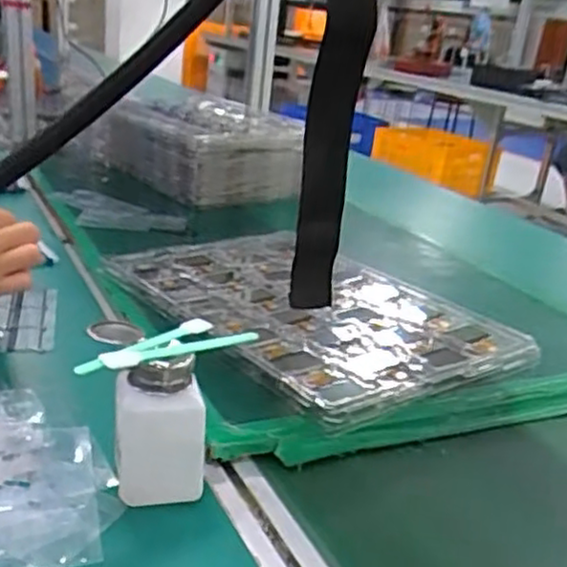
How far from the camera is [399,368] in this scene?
23.75 inches

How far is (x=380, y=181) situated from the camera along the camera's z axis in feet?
4.595

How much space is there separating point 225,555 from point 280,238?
52.2 cm

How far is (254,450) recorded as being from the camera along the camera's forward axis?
0.500 meters

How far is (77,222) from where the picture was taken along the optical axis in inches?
36.84

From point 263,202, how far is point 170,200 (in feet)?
0.460

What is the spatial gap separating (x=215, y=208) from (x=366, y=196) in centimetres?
40.0

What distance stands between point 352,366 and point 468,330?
0.520 feet

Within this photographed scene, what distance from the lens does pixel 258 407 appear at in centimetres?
54.0

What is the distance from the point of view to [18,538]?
1.300 ft

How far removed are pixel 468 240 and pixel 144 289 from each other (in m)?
0.794

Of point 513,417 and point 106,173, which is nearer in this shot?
point 513,417

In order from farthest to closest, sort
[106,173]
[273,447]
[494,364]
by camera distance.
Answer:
[106,173] > [494,364] > [273,447]

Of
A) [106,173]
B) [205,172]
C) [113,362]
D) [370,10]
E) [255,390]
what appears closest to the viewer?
[370,10]

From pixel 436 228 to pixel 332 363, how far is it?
2.601 feet

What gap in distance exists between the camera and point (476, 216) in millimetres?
1352

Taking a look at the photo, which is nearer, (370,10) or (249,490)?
(370,10)

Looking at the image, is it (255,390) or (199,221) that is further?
(199,221)

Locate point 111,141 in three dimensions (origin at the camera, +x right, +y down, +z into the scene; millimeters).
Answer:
(-281, -228, 1172)

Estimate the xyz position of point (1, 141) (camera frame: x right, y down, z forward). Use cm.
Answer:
(-53.4, -26.8, 134.5)

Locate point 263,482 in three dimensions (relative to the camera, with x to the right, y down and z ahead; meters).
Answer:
(-0.014, 0.136, 0.478)

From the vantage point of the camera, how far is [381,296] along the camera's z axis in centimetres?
76.1

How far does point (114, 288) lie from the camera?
0.723m
